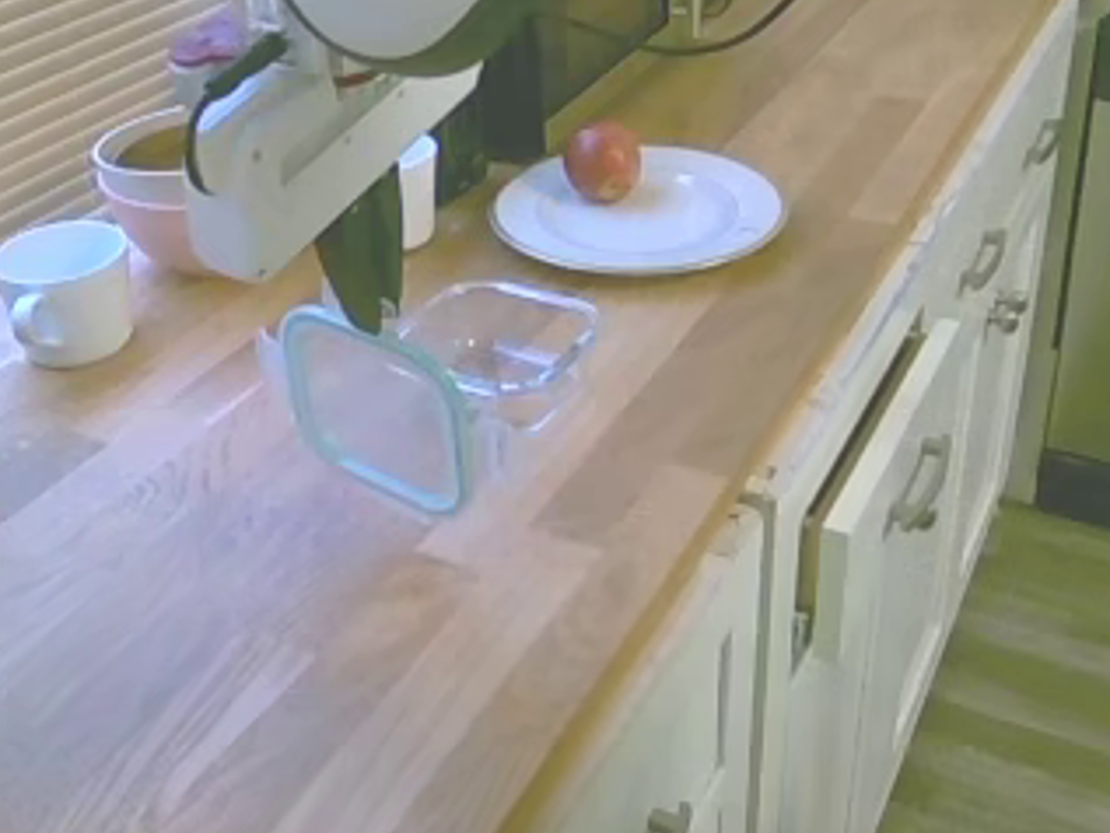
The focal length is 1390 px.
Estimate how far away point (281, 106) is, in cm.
59.4
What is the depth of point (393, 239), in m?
0.719
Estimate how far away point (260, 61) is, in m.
0.591
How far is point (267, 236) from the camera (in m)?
0.609
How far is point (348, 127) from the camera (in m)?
0.640
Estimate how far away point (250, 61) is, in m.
0.590
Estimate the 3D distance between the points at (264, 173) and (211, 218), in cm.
3.4
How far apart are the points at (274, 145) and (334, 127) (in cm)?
4.7
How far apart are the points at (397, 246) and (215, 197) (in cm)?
14.7
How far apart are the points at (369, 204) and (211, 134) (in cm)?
12.7
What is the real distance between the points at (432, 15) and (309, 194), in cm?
18.7
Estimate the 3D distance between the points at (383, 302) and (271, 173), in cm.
15.0
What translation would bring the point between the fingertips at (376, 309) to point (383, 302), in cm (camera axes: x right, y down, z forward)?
0.5, -0.5, -1.8
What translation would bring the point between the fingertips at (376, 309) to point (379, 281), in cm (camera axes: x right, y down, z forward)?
0.3, -1.6, -2.8
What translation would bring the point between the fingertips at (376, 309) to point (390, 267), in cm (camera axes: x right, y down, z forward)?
0.9, -2.3, -2.2
